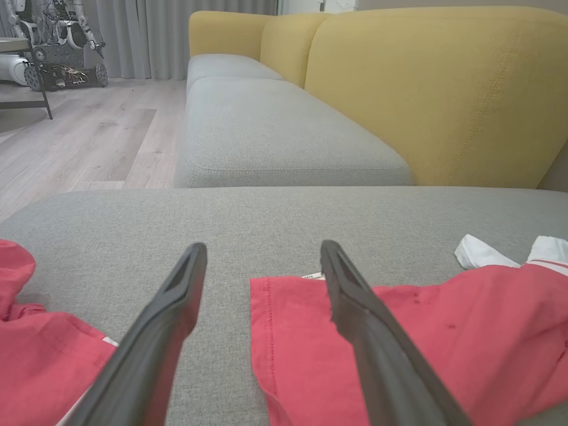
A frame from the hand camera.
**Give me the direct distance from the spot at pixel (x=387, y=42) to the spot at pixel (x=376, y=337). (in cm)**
~102.7 centimeters

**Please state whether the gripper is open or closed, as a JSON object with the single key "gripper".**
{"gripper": "open"}

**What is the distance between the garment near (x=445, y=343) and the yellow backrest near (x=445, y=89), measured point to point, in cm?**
approx 66.1 centimeters

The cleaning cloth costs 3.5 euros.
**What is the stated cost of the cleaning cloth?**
The cleaning cloth costs 3.5 euros.

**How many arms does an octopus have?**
An octopus has eight arms.

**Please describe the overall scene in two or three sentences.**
The view looks across a grey sofa seat with yellow backrests, on which red fabric lies at the left and right, with some white fabric at the right edge. Two dark gripper fingers extend into the foreground. In the background, there is a pale floor, a grey curtain and a wheeled machine near the left edge.

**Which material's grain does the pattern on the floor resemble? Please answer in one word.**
Wood

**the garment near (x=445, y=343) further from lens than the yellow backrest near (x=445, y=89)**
No.

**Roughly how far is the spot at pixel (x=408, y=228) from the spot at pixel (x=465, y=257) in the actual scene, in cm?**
About 7.3 centimeters apart.

